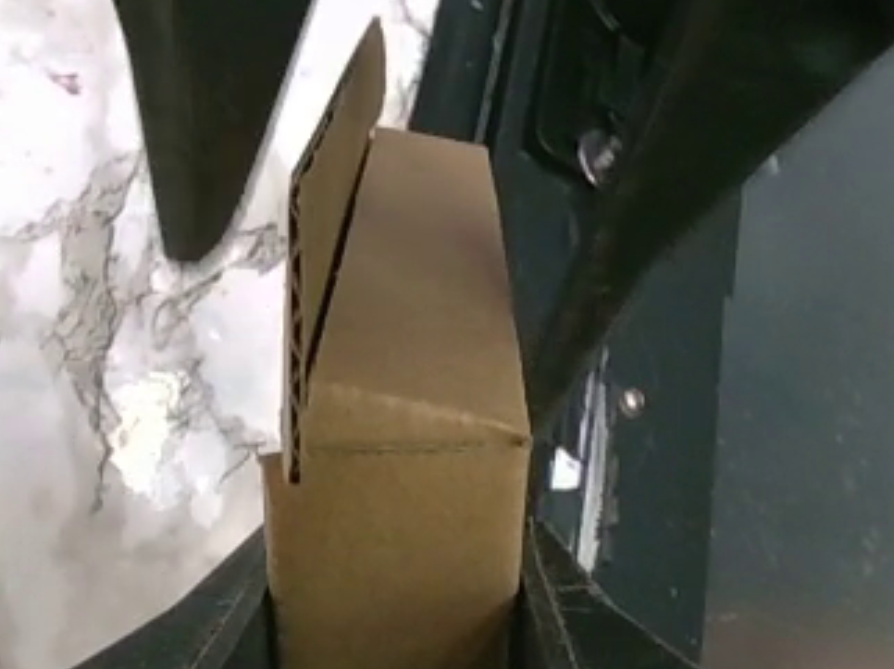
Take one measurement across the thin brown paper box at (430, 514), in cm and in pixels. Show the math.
Real span ≈ 2.6 cm
Edge pixels: (268, 504), (520, 520)
Span in pixels = √((520 − 268)² + (520 − 504)²) = 253 px
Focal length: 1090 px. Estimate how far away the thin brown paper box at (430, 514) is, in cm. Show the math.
Distance from the camera = focal length × real span ÷ span in pixels = 1090 × 2.6 ÷ 253 = 11.2 cm
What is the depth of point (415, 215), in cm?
16.7
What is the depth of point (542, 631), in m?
0.101
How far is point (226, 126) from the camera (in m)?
0.147
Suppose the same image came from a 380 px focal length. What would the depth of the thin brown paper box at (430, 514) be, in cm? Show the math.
Distance from the camera = focal length × real span ÷ span in pixels = 380 × 2.6 ÷ 253 = 3.9 cm
